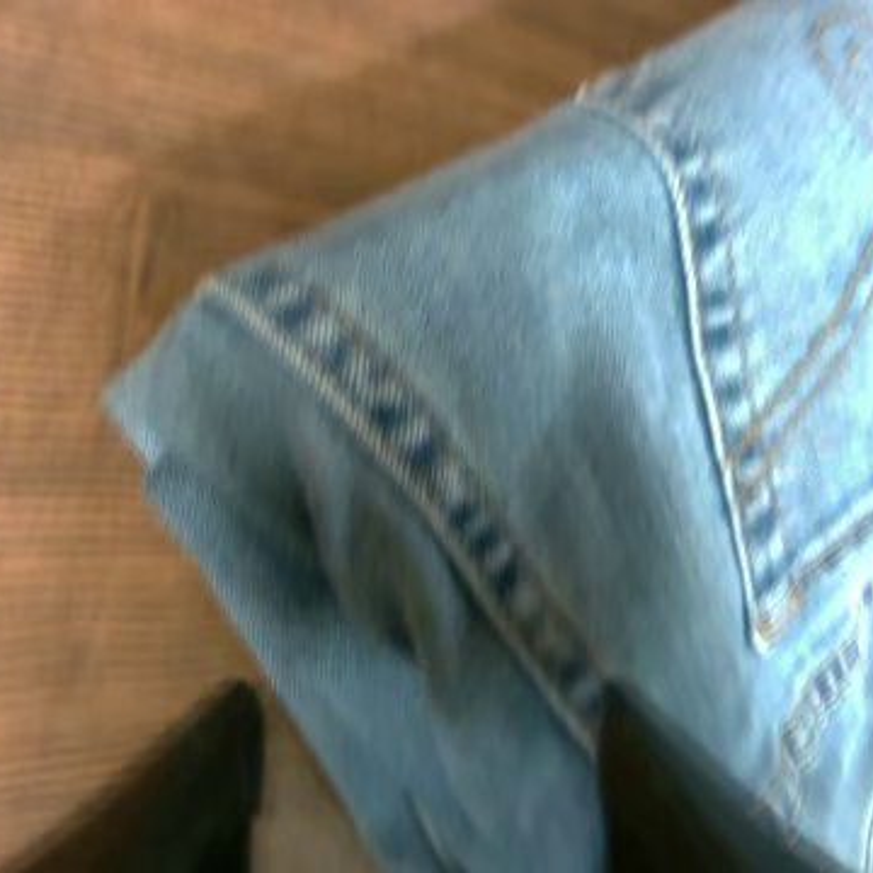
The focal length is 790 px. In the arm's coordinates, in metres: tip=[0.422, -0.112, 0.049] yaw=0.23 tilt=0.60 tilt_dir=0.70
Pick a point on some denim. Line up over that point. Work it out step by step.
Denim: at (612, 423)
Where the gripper would land: (275, 579)
Gap right in the picture ≈ 0.065 m
Gap up in the picture ≈ 0.025 m
Picture right, in the arm's axes = (cos(yaw), sin(yaw)) = (cos(0.23), sin(0.23)) = (0.974, 0.228)
Picture up, in the arm's axes = (-sin(yaw), cos(yaw)) = (-0.228, 0.974)
Move = gap right × picture right + gap up × picture up = 0.065 × (0.974, 0.228) + 0.025 × (-0.228, 0.974) = (0.058, 0.039) m
Goal = tip + move = (0.422, -0.112) + (0.058, 0.039) = (0.480, -0.073) m
Distance to move = √(0.058² + 0.039²) = 0.070 m
Lined up before moving (within 0.02 m)? 0.070 ≥ 0.02, so no
